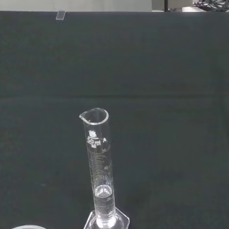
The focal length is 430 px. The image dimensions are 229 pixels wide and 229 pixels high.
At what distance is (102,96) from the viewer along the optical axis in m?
0.806

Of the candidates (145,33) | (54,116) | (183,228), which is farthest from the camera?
(145,33)

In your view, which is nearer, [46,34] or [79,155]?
[79,155]

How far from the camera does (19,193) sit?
641 millimetres

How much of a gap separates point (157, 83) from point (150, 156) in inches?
7.73

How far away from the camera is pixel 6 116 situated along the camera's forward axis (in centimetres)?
77.1

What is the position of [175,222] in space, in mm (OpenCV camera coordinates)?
(83, 147, 586)

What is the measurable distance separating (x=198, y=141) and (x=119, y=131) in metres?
0.134

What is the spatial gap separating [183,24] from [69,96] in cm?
35.6

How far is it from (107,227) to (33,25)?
58.7 cm

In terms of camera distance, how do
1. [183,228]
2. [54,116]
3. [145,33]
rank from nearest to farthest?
[183,228]
[54,116]
[145,33]

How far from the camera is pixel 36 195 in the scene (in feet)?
2.085

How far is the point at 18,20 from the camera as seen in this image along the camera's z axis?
3.386 ft

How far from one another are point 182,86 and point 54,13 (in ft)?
1.315

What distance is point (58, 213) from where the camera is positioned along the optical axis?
0.610 m

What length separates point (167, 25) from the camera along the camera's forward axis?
998 millimetres

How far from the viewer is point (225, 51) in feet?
2.969

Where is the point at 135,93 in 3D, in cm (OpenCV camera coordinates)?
(3.9, -3.9, 80.8)

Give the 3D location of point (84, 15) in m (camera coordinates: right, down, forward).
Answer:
(-0.070, -0.234, 1.043)

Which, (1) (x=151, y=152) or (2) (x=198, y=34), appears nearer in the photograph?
(1) (x=151, y=152)

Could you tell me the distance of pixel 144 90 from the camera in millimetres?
814

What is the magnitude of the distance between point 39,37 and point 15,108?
9.59 inches
